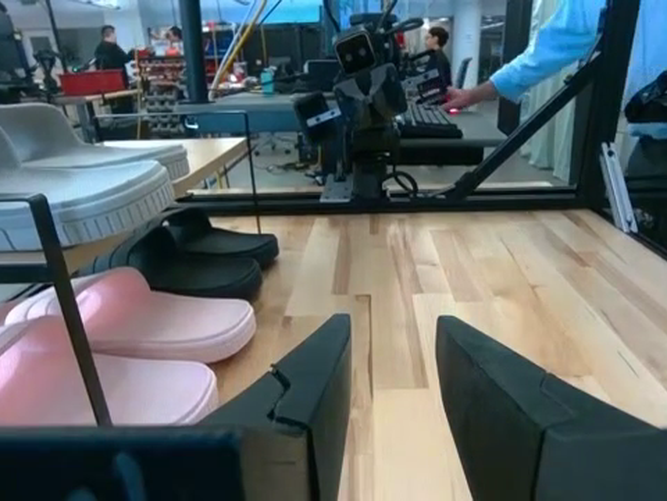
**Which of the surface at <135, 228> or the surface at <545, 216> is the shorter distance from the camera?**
the surface at <135, 228>

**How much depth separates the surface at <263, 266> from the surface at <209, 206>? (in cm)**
18.3 cm

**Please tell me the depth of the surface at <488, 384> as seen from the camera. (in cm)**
7.3 cm

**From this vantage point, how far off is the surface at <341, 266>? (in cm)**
55.7 cm

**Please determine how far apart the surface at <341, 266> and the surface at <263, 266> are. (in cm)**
9.6 cm

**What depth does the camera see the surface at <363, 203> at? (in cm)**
75.3 cm

